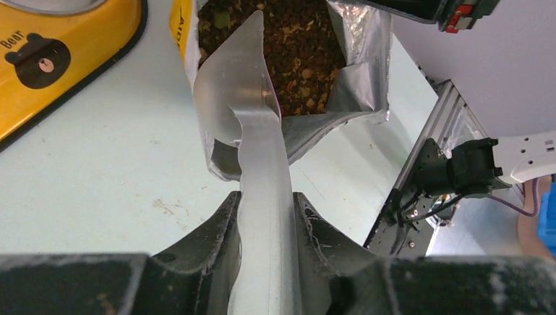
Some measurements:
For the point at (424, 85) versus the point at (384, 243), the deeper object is the point at (424, 85).
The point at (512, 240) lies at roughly 75.0cm from the camera.
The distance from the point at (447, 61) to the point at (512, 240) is 45.9cm.
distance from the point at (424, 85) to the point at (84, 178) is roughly 68.1cm
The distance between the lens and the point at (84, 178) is 31.1cm.
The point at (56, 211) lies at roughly 29.2cm from the camera.
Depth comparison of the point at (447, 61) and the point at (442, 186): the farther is the point at (447, 61).
